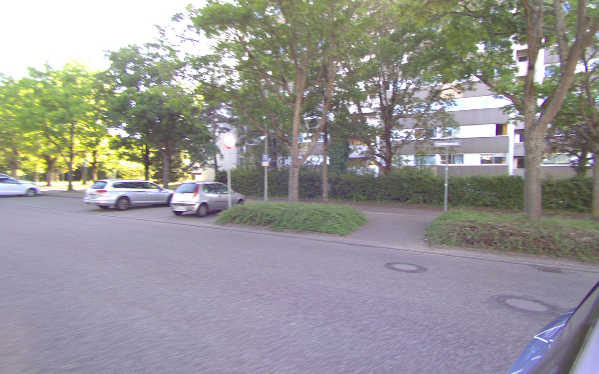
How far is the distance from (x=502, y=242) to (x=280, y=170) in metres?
16.4

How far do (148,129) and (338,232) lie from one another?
1611cm

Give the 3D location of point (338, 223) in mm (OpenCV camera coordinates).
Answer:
(1328, 1181, 9515)

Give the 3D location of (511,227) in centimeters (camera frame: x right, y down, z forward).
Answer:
(522, 101, 747)

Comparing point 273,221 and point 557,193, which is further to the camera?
point 557,193

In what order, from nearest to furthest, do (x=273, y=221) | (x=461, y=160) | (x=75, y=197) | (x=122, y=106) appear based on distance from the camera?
(x=273, y=221) < (x=122, y=106) < (x=75, y=197) < (x=461, y=160)

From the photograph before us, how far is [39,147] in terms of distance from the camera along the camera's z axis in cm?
3518

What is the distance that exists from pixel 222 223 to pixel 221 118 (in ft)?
106

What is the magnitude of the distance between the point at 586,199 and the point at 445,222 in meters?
10.9

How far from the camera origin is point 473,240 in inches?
302

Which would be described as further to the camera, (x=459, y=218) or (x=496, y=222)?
(x=459, y=218)

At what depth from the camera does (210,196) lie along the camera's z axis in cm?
1320

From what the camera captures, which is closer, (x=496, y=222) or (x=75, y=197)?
(x=496, y=222)

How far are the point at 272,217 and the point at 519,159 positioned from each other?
124 feet

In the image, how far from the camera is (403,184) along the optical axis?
17859 mm

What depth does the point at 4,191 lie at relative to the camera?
21.6m

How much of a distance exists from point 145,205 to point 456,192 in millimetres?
17043

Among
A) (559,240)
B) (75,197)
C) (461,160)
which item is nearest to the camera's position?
(559,240)

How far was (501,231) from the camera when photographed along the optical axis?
7.53m

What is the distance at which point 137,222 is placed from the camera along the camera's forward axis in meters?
11.0

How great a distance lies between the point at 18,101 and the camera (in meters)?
23.0

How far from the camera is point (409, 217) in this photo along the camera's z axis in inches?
497

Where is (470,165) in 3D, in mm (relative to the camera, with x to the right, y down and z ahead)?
(18735, -1855, 33061)
